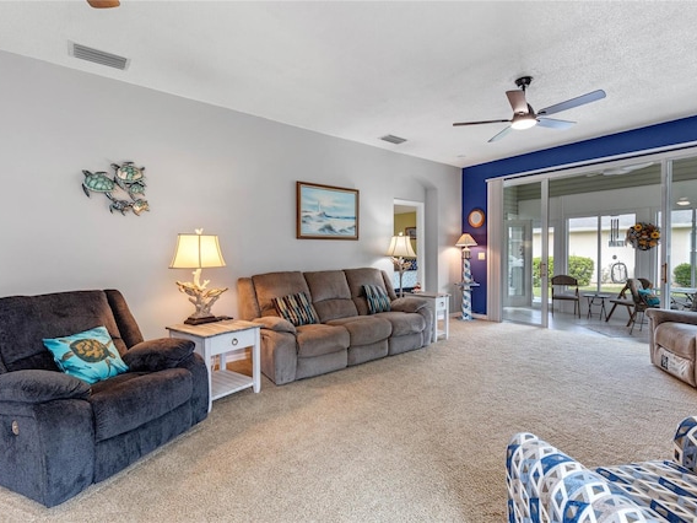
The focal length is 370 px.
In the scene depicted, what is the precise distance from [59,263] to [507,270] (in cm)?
625

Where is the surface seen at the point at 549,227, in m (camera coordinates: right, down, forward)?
(3.30, -0.55, 6.03)

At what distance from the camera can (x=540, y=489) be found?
1.13 m

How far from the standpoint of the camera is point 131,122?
345 cm

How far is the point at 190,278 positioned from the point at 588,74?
420cm

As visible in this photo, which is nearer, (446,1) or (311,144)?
(446,1)

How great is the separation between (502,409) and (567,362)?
169cm

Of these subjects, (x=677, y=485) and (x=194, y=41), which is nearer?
(x=677, y=485)

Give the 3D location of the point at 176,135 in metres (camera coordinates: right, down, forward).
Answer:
(-1.71, -1.25, 3.70)

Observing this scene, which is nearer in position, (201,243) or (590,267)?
(201,243)

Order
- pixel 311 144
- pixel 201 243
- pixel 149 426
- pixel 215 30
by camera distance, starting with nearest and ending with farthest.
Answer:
pixel 149 426
pixel 215 30
pixel 201 243
pixel 311 144

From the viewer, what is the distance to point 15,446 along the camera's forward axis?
1.86 meters

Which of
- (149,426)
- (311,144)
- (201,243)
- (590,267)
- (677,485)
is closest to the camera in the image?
(677,485)

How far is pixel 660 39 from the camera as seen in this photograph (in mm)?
2672

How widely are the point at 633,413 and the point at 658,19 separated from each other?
9.09ft

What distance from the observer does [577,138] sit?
5149 mm

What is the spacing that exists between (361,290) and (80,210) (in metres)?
3.03

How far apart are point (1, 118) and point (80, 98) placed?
564mm

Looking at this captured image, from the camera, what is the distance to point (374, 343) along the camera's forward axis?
4.11 metres

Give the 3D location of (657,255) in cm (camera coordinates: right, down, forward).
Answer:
(418, -7, 494)

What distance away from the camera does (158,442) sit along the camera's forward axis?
2.26 m

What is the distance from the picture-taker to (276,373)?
339 centimetres

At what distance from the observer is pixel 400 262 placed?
5573mm
